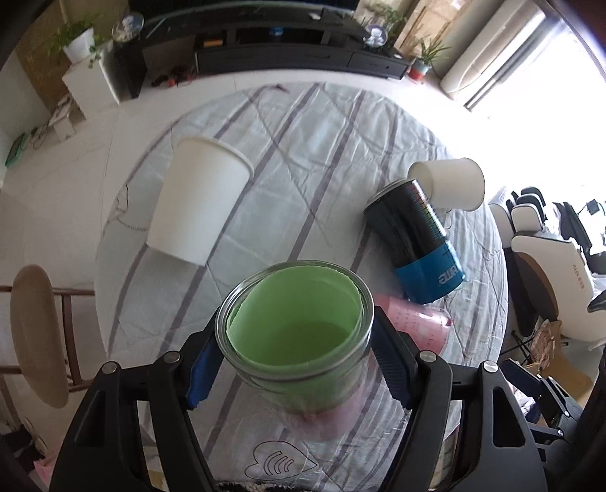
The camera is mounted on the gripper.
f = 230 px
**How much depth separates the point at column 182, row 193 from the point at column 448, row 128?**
129.7 centimeters

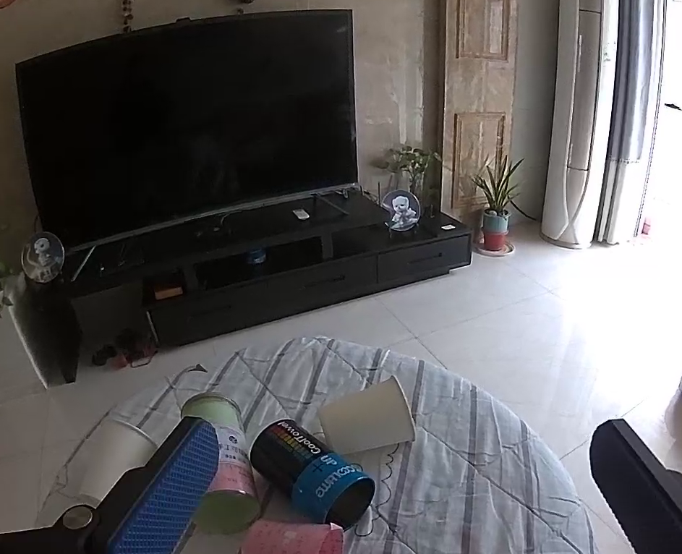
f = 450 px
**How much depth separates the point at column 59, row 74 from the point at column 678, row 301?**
53.3 centimeters

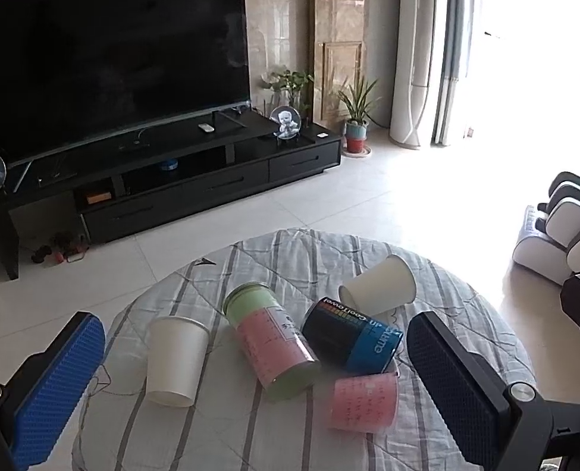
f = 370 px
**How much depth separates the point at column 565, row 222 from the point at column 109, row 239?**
30.4 centimeters

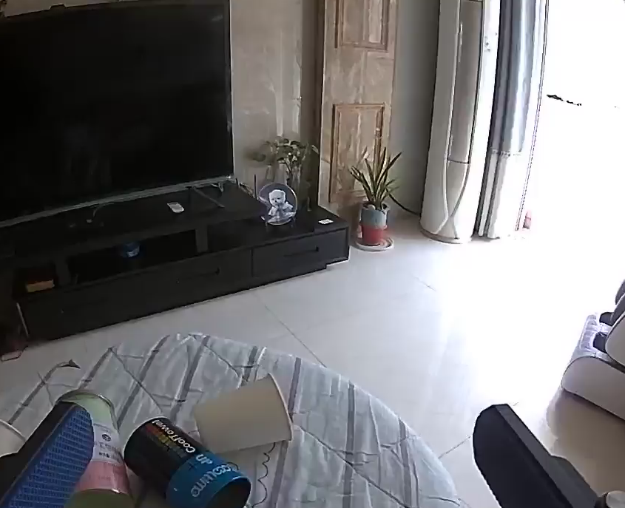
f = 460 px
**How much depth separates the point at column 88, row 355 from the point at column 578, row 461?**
66.7 centimeters

